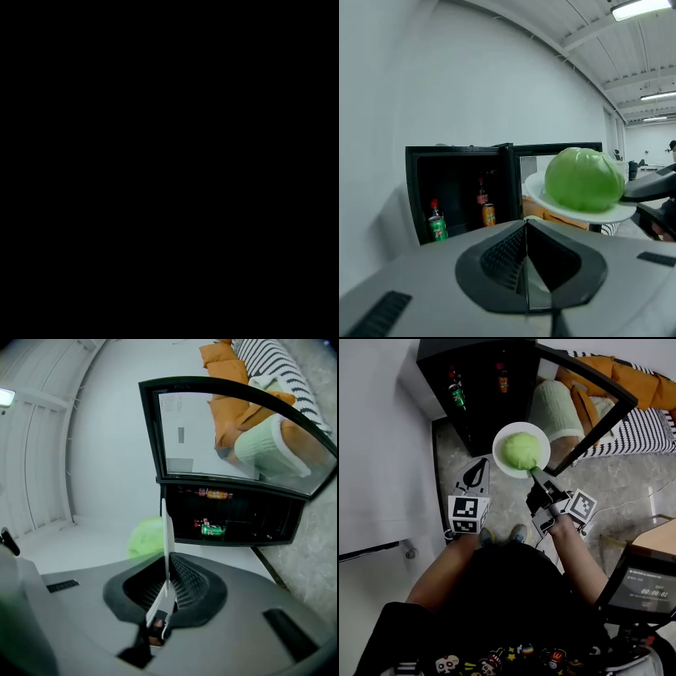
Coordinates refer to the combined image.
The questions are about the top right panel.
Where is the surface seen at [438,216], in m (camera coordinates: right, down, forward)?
(-0.271, 0.191, 0.455)

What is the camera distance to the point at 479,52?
2.869 ft

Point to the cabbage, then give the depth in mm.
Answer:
(583,178), 111 mm

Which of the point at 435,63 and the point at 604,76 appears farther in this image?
the point at 604,76

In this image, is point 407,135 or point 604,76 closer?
point 407,135

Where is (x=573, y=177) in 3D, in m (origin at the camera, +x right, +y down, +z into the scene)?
(0.068, 0.010, 0.117)

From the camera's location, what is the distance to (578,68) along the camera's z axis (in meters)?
1.672

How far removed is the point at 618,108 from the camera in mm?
2831

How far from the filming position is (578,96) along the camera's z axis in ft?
5.838

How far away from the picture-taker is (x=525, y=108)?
46.81 inches

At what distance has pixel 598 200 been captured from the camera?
10.8 cm

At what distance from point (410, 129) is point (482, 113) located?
54.9cm

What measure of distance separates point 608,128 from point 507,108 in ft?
11.812

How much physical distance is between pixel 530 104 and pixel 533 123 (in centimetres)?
22.6

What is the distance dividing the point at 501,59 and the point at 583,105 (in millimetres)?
1744

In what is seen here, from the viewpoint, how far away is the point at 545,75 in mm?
1325

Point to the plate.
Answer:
[607, 215]

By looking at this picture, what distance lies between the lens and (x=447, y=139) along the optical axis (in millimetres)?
851
